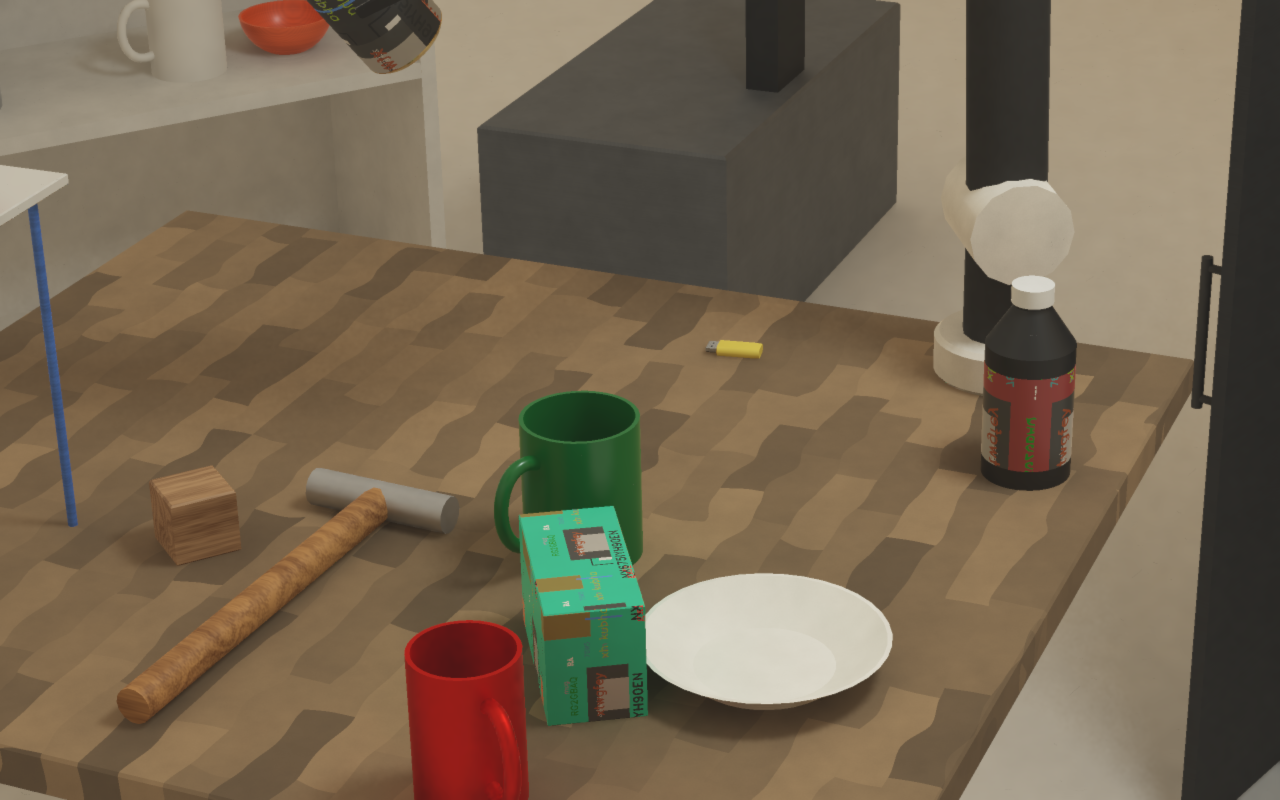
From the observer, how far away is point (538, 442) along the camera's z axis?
5.914 feet

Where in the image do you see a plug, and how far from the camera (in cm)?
[735,349], 215.0 cm

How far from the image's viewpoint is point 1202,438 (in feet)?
11.64

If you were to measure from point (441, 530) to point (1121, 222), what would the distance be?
253.1 cm

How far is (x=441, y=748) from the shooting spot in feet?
5.10

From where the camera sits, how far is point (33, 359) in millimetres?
2180

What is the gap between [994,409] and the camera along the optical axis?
1925 mm

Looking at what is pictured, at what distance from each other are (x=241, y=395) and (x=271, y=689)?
1.451 feet

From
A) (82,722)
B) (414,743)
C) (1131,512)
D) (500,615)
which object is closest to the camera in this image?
(414,743)

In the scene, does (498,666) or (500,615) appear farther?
(500,615)

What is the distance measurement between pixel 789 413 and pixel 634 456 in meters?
0.27

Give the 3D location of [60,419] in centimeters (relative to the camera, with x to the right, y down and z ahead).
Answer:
(-40.2, 1.4, 188.4)

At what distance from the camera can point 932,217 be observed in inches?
167.97

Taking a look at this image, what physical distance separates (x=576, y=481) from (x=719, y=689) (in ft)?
0.62

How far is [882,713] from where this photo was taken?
167.6 centimetres

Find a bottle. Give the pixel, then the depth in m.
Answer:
(1028, 392), 1.904 m

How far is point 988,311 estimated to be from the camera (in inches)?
81.44

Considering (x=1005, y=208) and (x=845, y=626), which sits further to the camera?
(x=1005, y=208)

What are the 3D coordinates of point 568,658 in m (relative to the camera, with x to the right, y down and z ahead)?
(-0.043, 0.157, 1.652)
